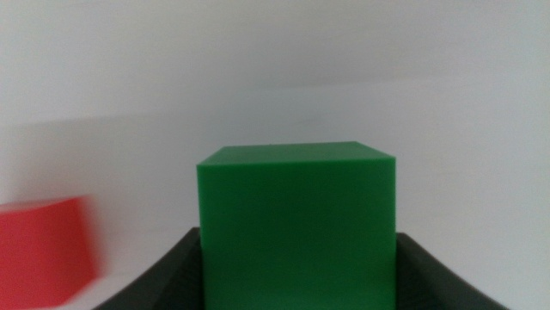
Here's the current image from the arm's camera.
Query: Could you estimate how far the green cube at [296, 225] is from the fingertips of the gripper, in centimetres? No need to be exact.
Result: My estimate: 1 centimetre.
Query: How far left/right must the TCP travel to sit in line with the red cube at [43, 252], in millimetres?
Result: Maybe 120 millimetres to the left.
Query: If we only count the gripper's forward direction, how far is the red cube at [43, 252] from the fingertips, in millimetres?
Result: Approximately 62 millimetres.
